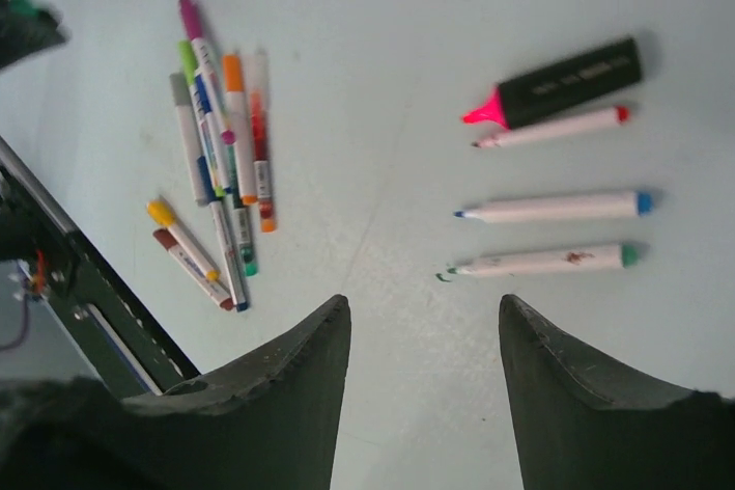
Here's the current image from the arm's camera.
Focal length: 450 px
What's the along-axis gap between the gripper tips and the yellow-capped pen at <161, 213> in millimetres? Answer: 220 millimeters.
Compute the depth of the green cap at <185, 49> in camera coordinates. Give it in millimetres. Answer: 387 millimeters.
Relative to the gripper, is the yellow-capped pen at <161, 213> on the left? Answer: Yes.
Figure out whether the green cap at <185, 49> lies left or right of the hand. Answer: Left.
